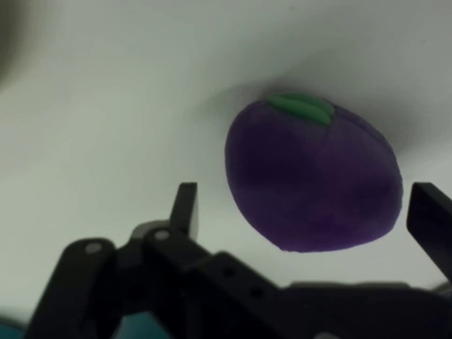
Question: Is the toy's width under 20 cm?
Options: Yes | No
Answer: Yes

